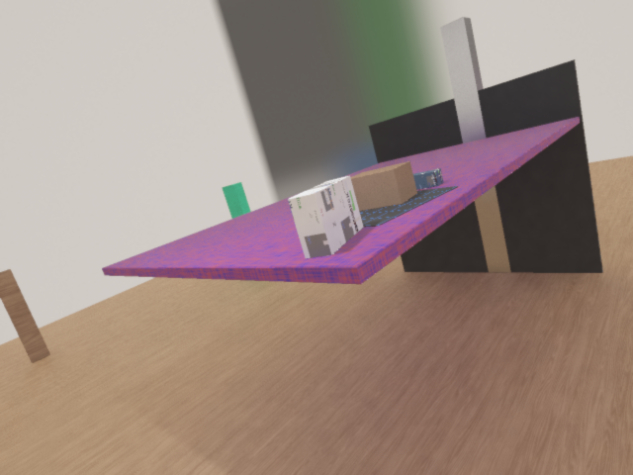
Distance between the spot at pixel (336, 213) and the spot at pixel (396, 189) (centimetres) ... 26.4
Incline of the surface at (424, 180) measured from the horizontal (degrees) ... 90
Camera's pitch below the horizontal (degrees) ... 12
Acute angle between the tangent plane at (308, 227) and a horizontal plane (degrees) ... 90
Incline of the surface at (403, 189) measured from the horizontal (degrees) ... 89
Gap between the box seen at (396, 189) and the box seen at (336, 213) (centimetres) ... 16.4
